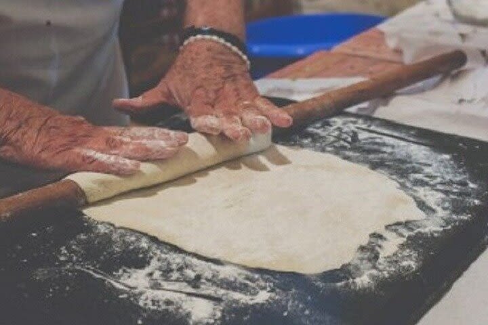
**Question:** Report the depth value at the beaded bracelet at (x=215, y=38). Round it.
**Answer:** Approximately 112 centimetres.

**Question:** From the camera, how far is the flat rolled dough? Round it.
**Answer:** Approximately 92 centimetres.

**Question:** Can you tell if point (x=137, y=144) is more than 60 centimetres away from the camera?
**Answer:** Yes.

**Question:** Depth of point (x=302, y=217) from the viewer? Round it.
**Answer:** Approximately 91 centimetres.

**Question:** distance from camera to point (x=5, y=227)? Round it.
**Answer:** Approximately 88 centimetres.

